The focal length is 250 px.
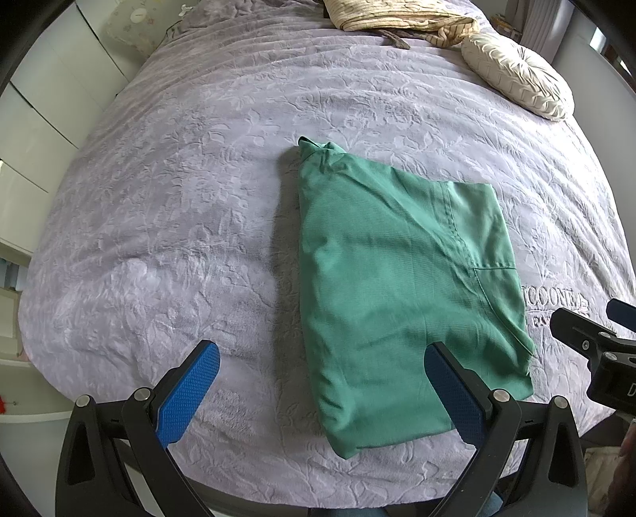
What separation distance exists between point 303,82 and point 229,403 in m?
0.569

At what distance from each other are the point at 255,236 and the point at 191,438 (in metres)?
0.290

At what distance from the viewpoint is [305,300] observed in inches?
9.93

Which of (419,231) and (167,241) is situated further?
(167,241)

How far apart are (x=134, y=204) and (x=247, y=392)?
37.8 cm

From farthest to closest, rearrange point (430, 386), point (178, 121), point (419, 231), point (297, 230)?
point (178, 121) → point (297, 230) → point (419, 231) → point (430, 386)

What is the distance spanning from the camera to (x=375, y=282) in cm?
24.0

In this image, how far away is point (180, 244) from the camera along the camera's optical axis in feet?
1.039

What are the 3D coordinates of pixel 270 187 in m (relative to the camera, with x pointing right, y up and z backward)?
(-0.071, 0.121, -0.335)

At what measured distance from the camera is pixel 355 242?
0.254 metres

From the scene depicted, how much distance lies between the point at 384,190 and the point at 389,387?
212mm

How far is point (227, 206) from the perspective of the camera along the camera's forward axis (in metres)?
0.325

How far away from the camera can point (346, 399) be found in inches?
8.13

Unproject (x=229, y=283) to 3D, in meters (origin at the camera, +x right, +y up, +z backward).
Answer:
(-0.114, -0.016, -0.297)

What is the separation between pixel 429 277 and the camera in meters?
0.240

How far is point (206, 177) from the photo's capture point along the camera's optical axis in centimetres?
34.0

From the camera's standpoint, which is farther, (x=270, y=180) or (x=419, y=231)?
(x=270, y=180)

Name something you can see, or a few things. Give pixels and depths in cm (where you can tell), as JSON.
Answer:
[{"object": "round cream cushion", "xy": [516, 74]}, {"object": "green garment", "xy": [397, 286], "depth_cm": 23.9}, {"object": "lilac cover", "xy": [179, 190], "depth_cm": 33.6}, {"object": "striped beige cloth", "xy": [397, 16]}]
